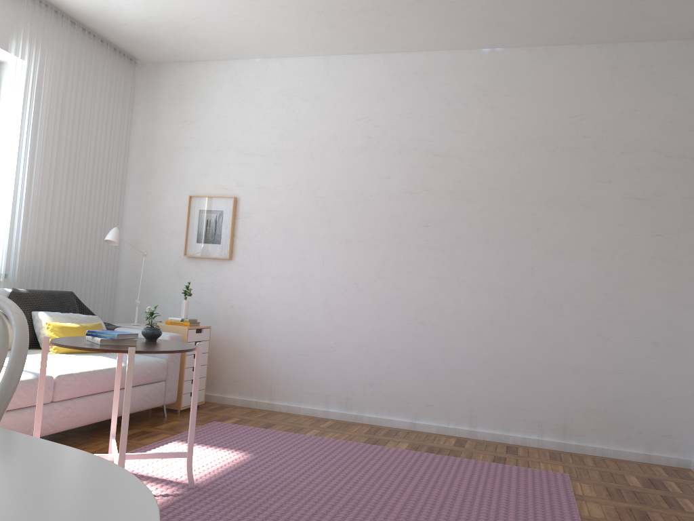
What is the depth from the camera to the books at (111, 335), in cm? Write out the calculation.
Opposite edges: (86, 333), (138, 336)
Real size parallel to the image plane ≈ 23.1 cm
Size in the image = √((138 - 86)² + (336 - 333)²) = 52 px
Focal length ≈ 600 px
Depth = focal length × real size / size in the image = 600 × 23.1 / 52 = 266.5 cm
